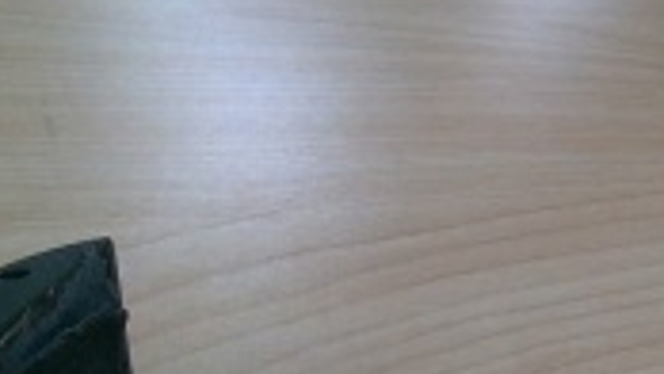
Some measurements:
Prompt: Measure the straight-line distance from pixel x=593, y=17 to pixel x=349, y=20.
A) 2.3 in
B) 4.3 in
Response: B

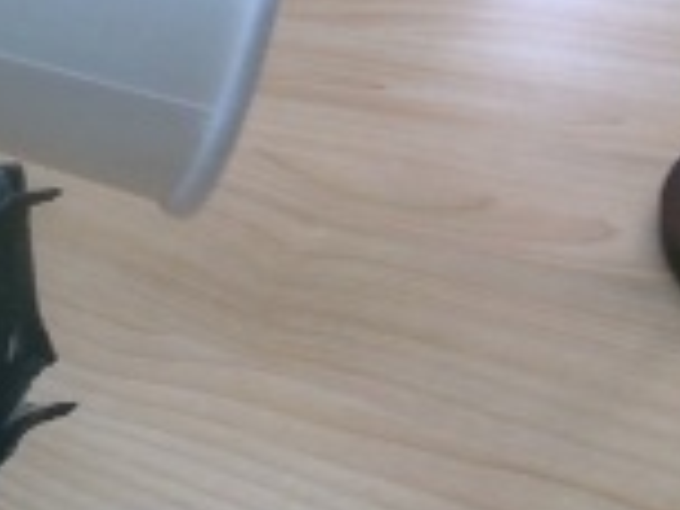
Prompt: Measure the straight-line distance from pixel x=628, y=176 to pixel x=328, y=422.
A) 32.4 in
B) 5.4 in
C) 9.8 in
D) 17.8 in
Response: B

